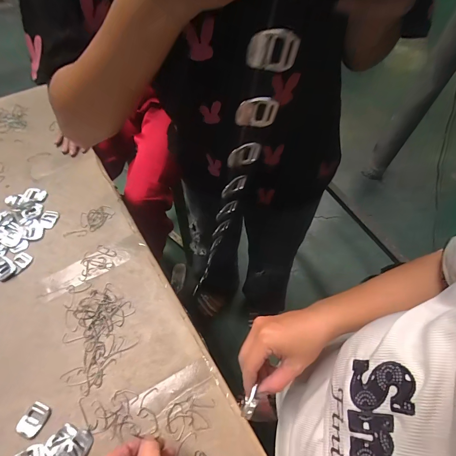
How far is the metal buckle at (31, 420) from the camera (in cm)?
39.8
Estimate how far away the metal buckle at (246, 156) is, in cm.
32.6
